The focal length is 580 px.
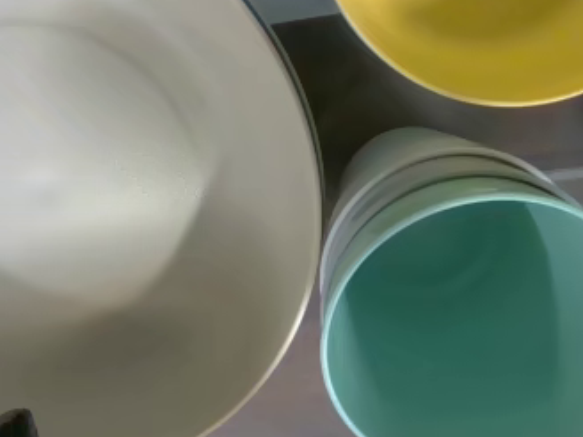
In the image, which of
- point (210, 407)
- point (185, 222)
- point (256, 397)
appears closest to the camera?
point (210, 407)

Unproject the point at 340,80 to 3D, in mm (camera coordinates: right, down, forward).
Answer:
(20, -56, 235)

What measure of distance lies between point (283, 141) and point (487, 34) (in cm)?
8.4

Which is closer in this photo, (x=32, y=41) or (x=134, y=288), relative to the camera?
(x=32, y=41)

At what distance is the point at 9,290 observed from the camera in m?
0.242

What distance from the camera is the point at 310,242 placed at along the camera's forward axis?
187 mm

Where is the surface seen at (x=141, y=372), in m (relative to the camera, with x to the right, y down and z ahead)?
(-0.060, 0.062, 0.235)

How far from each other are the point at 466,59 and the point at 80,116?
0.142m

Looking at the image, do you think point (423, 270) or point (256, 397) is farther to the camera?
point (256, 397)

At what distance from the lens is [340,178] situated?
0.243m

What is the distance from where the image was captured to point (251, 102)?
0.193 metres

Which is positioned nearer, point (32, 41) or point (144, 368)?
point (32, 41)

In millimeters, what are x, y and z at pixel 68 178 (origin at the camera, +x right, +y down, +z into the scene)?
(-86, -15, 229)

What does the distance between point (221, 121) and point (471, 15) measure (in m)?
0.097

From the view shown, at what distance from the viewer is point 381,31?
0.186 metres

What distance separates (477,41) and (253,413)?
0.667ft

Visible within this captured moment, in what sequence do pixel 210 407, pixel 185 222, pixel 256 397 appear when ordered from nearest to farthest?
pixel 210 407 < pixel 185 222 < pixel 256 397

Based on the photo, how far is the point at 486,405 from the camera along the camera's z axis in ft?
0.550

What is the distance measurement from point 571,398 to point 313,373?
15.0cm

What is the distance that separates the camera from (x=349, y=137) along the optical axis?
9.56 inches

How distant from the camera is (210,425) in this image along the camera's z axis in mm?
206

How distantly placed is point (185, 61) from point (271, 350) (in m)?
0.105

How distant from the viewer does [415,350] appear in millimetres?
202
